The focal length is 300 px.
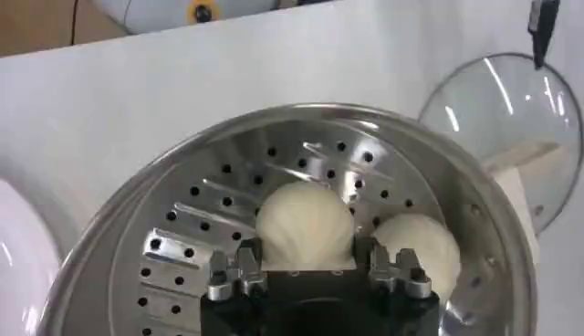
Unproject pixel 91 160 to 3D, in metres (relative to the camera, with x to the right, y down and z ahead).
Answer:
(-0.229, -0.014, 0.333)

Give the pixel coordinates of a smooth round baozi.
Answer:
(304, 225)

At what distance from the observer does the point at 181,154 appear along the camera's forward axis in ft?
0.480

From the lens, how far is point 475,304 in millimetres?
240

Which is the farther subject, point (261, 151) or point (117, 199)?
point (261, 151)

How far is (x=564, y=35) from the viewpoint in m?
0.438

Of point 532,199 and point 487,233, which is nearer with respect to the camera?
point 487,233

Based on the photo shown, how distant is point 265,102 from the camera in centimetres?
36.5

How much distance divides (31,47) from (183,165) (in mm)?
1087

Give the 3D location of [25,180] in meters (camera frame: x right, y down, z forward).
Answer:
(-0.295, 0.009, 0.322)

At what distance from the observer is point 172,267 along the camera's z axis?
0.223 m

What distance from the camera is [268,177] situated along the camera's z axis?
0.228 m

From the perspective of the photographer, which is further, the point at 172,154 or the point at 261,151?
the point at 261,151

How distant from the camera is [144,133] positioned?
1.119 feet

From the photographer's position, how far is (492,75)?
42.2 cm

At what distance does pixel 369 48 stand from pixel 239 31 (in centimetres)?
16.5

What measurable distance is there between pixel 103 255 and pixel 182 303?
0.226 feet

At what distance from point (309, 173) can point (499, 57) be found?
377mm
